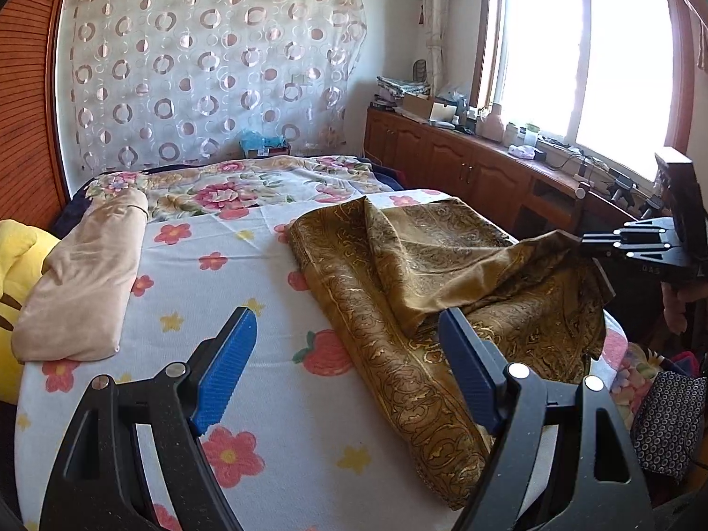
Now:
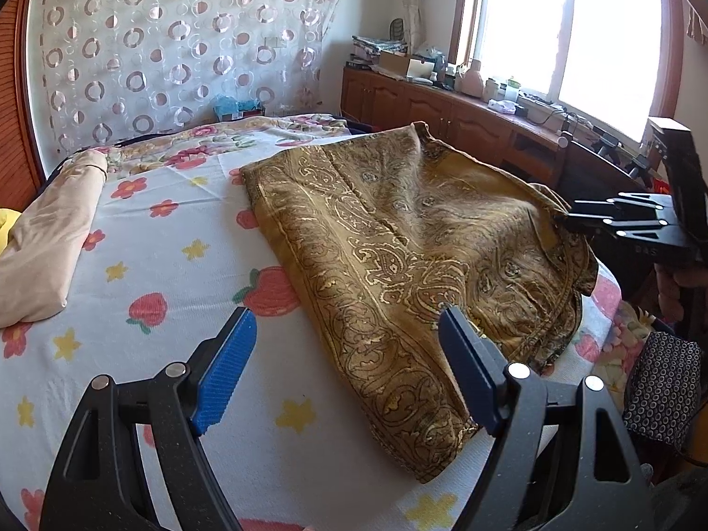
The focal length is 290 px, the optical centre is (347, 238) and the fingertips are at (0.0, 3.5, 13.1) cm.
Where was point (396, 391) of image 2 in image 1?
[439, 442]
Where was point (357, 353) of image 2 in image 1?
[406, 410]
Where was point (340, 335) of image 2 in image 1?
[390, 397]
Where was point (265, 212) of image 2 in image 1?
[315, 279]
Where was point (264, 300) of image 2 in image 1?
[321, 361]
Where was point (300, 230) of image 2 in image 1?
[350, 300]
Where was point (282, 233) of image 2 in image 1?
[333, 301]
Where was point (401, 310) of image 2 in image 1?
[443, 370]
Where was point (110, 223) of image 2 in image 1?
[158, 270]
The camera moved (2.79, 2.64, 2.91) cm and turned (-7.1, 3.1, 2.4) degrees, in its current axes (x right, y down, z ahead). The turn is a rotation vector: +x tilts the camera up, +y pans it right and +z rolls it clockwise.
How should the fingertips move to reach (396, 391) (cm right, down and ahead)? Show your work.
In image 1: (439, 442)
Lens distortion: too large to triangulate
Depth ≈ 12.4 cm
Right of the camera ≈ 2.4 cm
Down from the camera ≈ 7.3 cm
Offset = (right, down, depth) − fingertips = (2.4, 7.3, 12.4) − (0.0, 3.5, 13.1) = (2.4, 3.8, -0.7) cm
Between the fingers? no
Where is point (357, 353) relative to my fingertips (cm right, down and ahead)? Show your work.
In image 1: (406, 410)
Lens distortion: too large to triangulate
Depth ≈ 14.6 cm
Right of the camera ≈ 0.6 cm
Down from the camera ≈ 6.1 cm
Offset = (right, down, depth) − fingertips = (0.6, 6.1, 14.6) − (0.0, 3.5, 13.1) = (0.6, 2.6, 1.5) cm
Between the fingers? no
